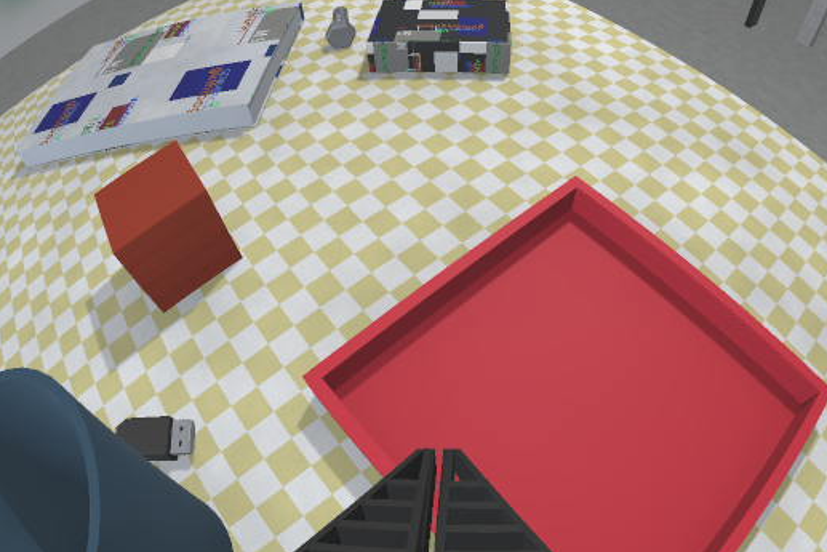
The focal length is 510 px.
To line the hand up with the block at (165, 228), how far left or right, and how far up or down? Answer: 0.121 m to the left; 0.027 m up
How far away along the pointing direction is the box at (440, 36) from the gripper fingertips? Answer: 0.252 m
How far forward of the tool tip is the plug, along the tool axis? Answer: 0.044 m
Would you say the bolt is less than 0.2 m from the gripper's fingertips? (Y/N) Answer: N
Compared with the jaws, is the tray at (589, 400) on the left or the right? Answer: right
